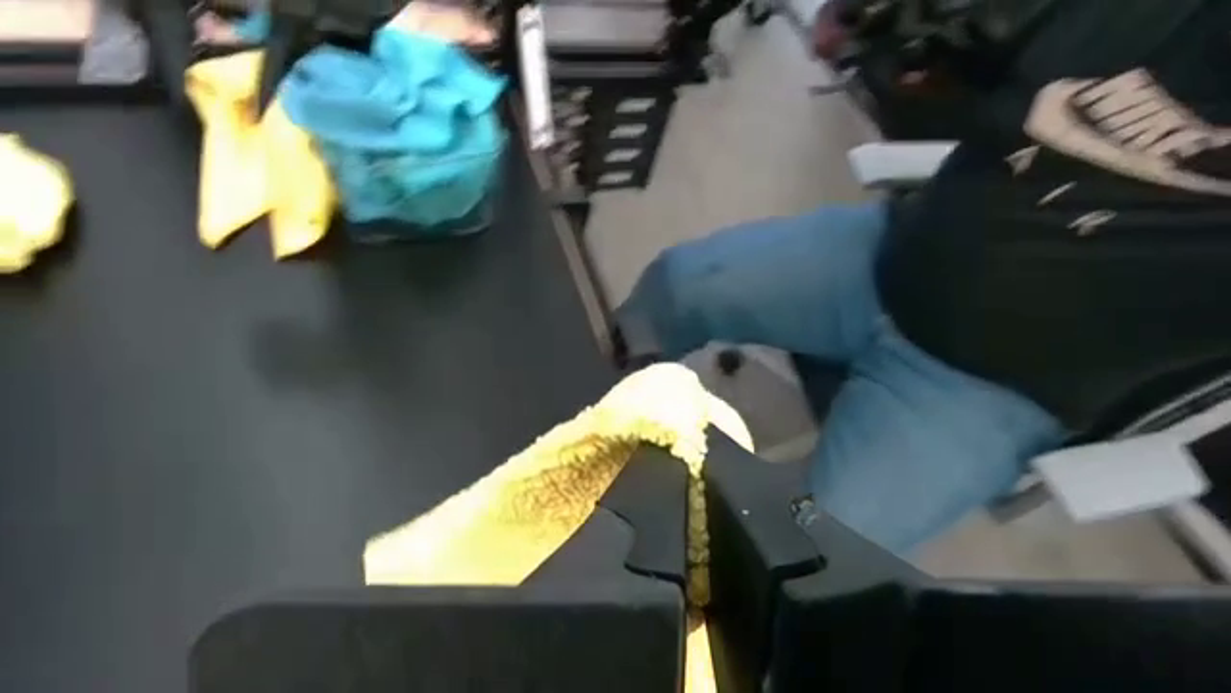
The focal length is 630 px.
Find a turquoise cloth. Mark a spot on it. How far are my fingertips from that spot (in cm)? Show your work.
Where the fingertips would meet: pixel (678, 462), depth ≈ 11.0 cm
Turquoise cloth: pixel (395, 106), depth ≈ 53.9 cm
Forward = object depth - fingertip depth = 53.9 - 11.0 = 42.9 cm
Right of the fingertips ≈ -20.6 cm
Down from the fingertips ≈ -23.3 cm
Distance = sqrt(forward^2 + right^2 + down^2) = sqrt(42.9^2 + (-20.6)^2 + (-23.3)^2) = 53.0 cm
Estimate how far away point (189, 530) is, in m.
0.439
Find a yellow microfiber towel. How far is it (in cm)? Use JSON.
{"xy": [35, 191], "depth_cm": 52.3}
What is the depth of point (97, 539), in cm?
42.3
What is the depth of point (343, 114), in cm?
52.8
